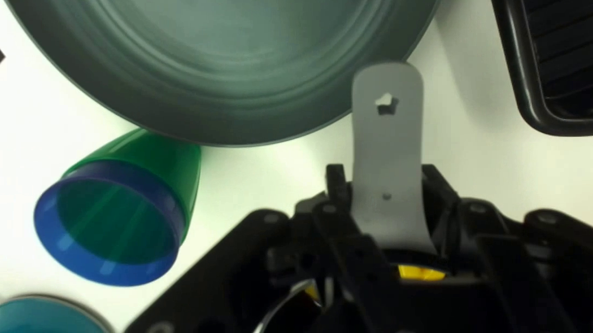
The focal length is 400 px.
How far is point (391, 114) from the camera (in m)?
0.149
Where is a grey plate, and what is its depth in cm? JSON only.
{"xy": [214, 36], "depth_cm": 26.4}
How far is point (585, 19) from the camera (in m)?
0.248
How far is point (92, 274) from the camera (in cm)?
24.1
